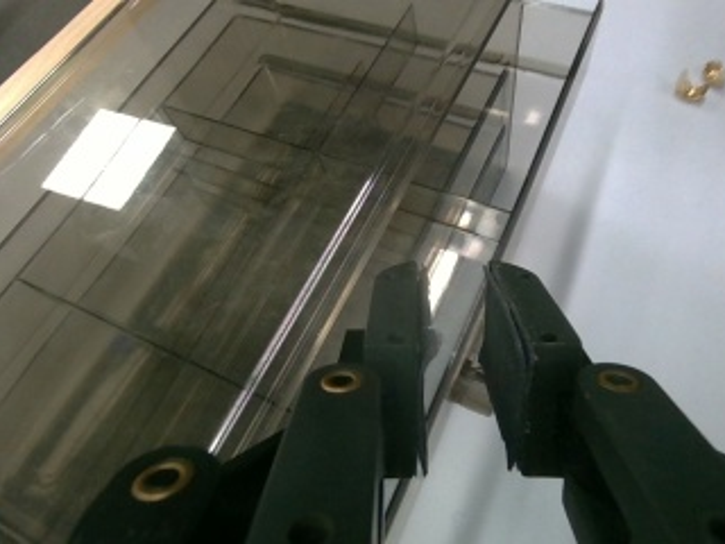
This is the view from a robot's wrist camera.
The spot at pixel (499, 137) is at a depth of 21.3 centimetres.
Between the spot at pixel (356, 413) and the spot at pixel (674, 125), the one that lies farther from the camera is the spot at pixel (674, 125).
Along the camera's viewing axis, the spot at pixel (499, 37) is 17.3 centimetres out.
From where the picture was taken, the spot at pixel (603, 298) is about 21.0 centimetres away.
